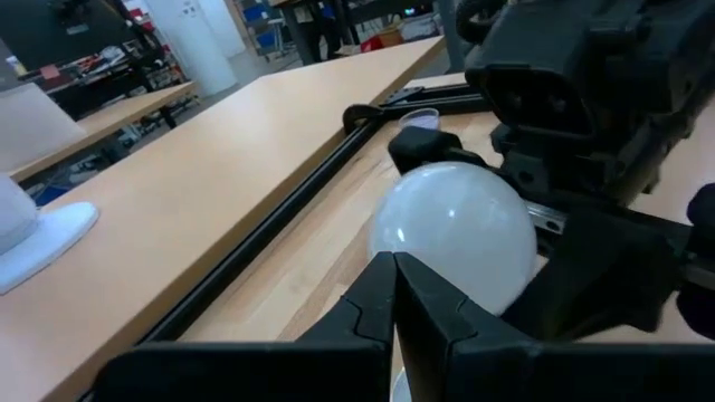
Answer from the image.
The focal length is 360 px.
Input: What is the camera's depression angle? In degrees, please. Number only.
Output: 32
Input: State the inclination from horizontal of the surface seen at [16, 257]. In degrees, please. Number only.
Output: 4
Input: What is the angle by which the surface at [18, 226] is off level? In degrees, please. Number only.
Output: 75
